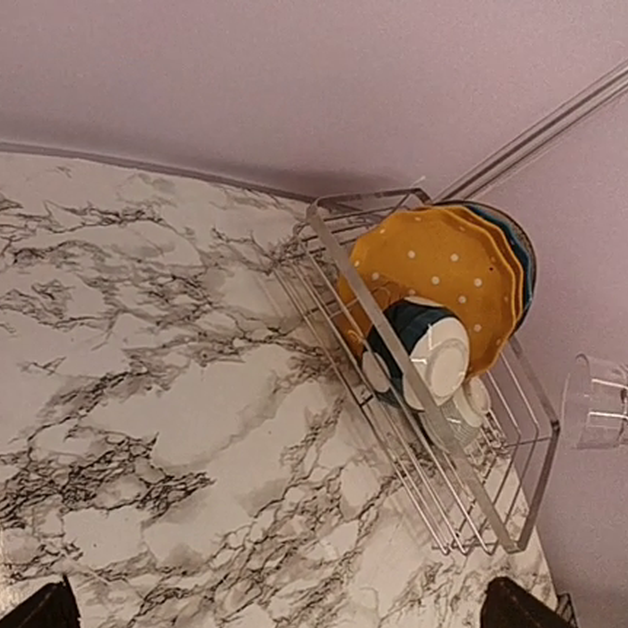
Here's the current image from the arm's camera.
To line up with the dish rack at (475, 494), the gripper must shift right.
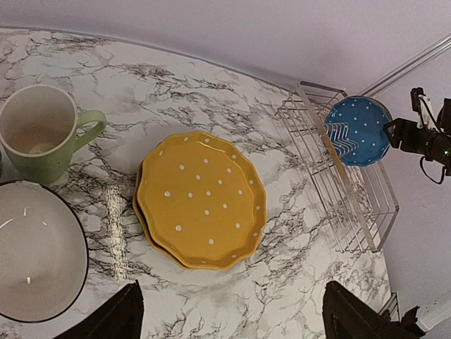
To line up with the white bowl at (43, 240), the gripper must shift left.
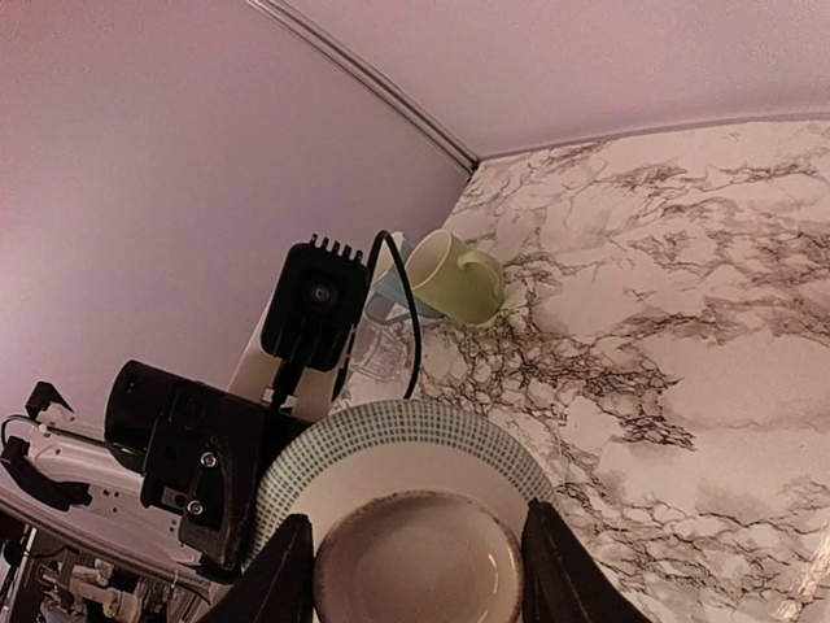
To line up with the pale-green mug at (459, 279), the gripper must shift right.
